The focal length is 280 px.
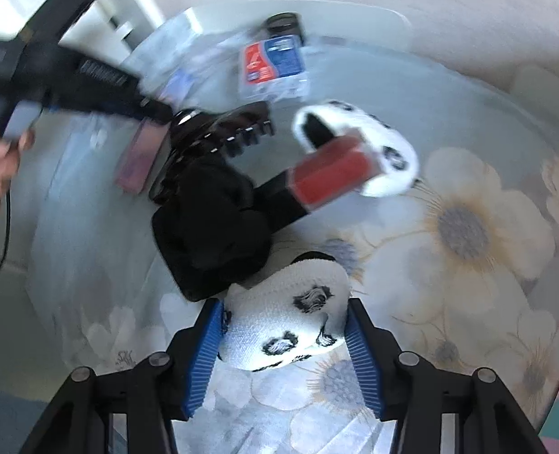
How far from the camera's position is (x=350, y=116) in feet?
0.43

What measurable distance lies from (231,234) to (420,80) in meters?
0.19

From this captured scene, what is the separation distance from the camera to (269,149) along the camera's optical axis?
0.19 metres

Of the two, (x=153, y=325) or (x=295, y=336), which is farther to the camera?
(x=153, y=325)

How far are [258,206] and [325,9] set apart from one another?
200 mm

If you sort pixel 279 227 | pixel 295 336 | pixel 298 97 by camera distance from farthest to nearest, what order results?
pixel 298 97 → pixel 279 227 → pixel 295 336

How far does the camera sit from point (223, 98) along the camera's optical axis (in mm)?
219

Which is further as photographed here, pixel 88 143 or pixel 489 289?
pixel 88 143

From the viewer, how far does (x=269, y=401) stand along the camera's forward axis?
13.2cm

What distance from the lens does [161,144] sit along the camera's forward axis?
0.21 meters

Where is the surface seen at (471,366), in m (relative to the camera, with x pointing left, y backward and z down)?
(-0.103, -0.109, 0.074)

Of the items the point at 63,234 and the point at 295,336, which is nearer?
the point at 295,336

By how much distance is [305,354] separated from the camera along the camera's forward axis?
0.354ft

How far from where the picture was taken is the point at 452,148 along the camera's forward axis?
0.15m

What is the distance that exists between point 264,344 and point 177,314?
0.277 ft

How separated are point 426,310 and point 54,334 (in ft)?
1.00

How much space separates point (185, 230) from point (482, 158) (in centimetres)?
18.7

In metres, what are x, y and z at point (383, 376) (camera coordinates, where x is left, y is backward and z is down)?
(-0.030, -0.067, 0.042)

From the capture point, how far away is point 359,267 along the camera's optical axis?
14.6cm

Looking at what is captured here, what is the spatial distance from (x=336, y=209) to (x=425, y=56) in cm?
17.2

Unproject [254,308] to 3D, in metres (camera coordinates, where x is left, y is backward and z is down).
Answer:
(0.010, -0.107, 0.032)

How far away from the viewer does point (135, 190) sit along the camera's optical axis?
20.3 centimetres

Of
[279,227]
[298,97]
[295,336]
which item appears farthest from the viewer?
[298,97]
